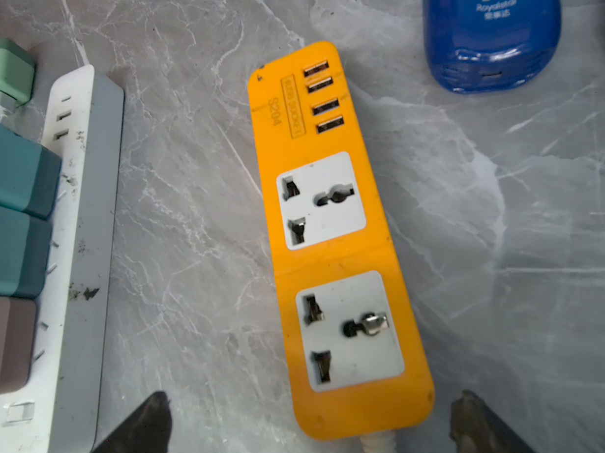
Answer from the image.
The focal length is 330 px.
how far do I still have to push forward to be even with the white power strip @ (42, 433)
3.1 centimeters.
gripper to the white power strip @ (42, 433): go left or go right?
Left.
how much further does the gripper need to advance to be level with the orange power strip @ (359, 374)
1.7 centimeters.
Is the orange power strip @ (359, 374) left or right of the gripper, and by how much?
1.6 centimeters right.
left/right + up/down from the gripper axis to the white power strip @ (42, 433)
12.5 centimeters left, then 6.1 centimeters down.
